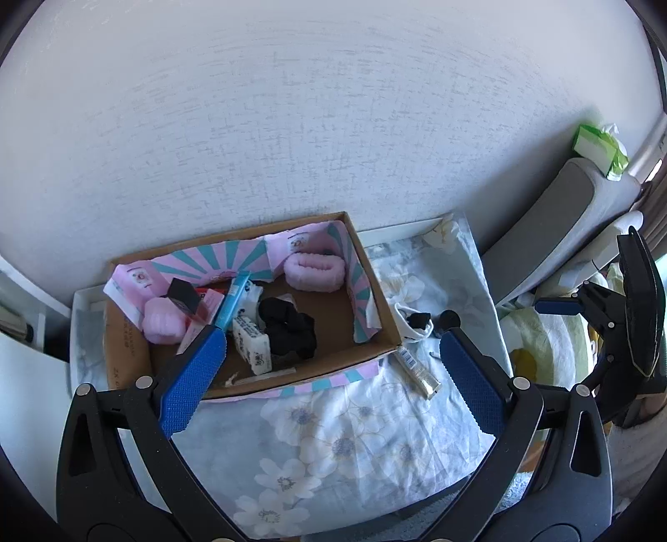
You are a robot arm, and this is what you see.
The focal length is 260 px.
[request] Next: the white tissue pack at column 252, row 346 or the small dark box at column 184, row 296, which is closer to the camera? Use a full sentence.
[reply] Looking at the white tissue pack at column 252, row 346 and the small dark box at column 184, row 296, what sits nearer the lens is the small dark box.
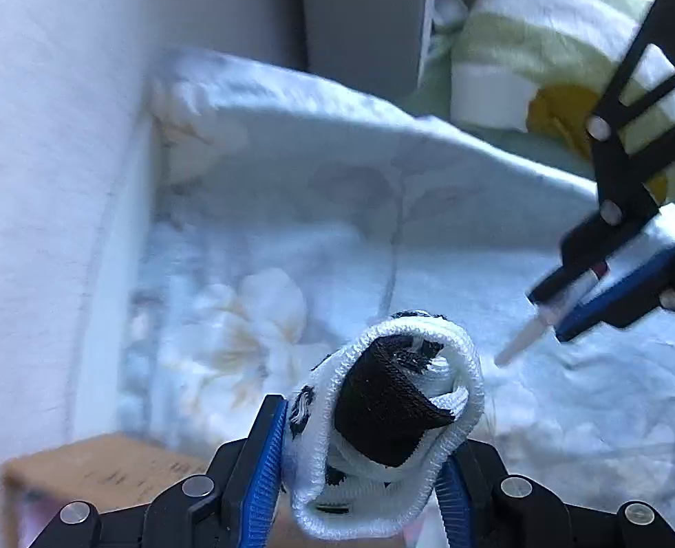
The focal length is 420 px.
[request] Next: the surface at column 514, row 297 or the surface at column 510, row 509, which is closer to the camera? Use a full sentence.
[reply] Looking at the surface at column 514, row 297 and the surface at column 510, row 509, what sits nearer the lens is the surface at column 510, row 509.
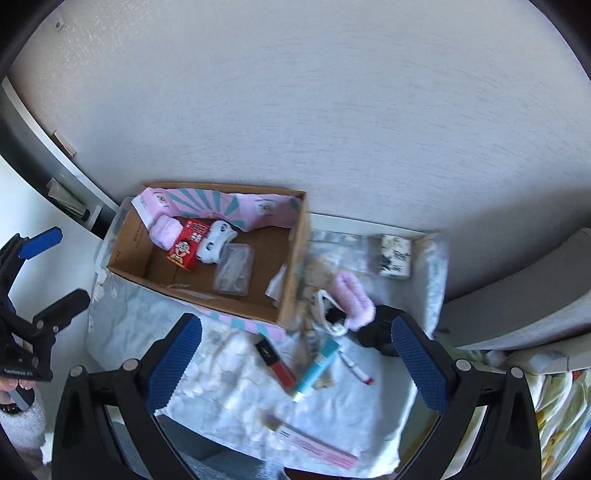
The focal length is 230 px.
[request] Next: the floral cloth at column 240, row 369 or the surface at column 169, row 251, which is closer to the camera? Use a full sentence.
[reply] Looking at the floral cloth at column 240, row 369 and the surface at column 169, row 251, what sits nearer the lens is the floral cloth at column 240, row 369.
